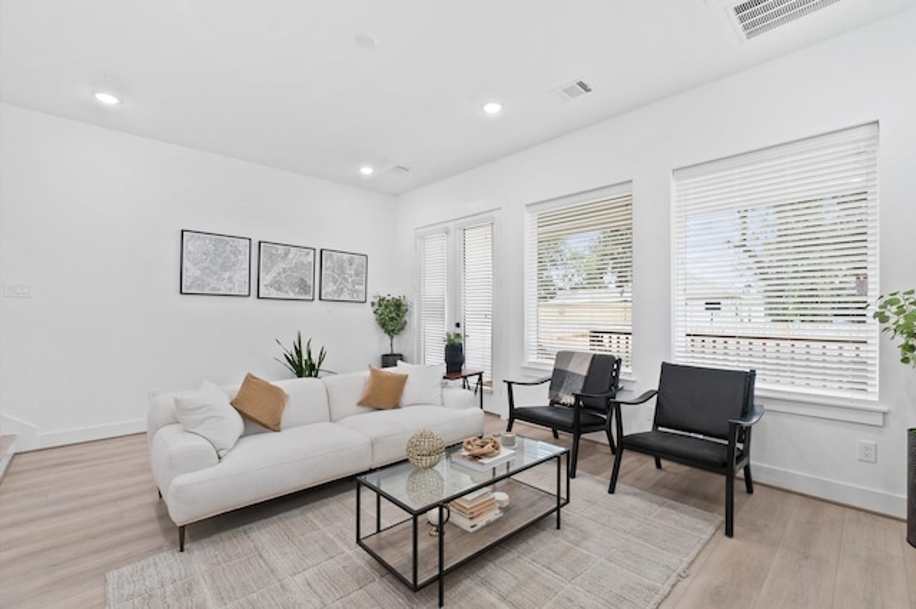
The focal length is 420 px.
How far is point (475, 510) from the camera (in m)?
2.141
